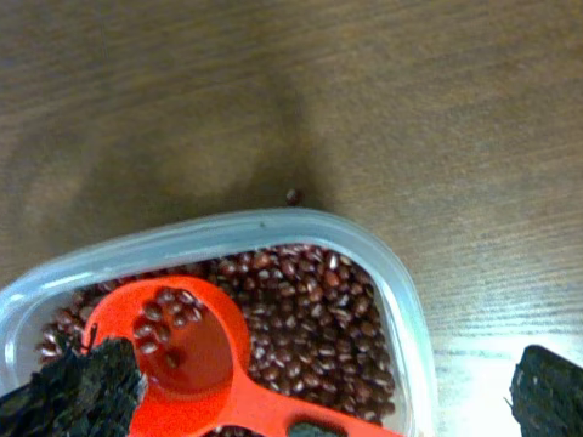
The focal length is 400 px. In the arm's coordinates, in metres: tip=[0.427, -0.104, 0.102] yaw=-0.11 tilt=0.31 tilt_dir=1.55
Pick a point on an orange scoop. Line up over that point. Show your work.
Orange scoop: at (203, 396)
Where the gripper would land: (335, 286)
Error right in the picture ≈ -0.050 m
Error up in the picture ≈ -0.041 m
Picture right, in the arm's axes = (cos(yaw), sin(yaw)) = (cos(-0.11), sin(-0.11)) = (0.994, -0.110)
Picture up, in the arm's axes = (-sin(yaw), cos(yaw)) = (0.110, 0.994)
Move = error right * picture right + error up * picture up = -0.050 * (0.994, -0.110) + (-0.041) * (0.110, 0.994) = (-0.054, -0.035) m
Target = tip + move = (0.427, -0.104) + (-0.054, -0.035) = (0.373, -0.139) m
Distance to move = sqrt((-0.054)^2 + (-0.035)^2) = 0.064 m
Lined up to begin with (within 0.02 m)? 0.064 >= 0.02, so no
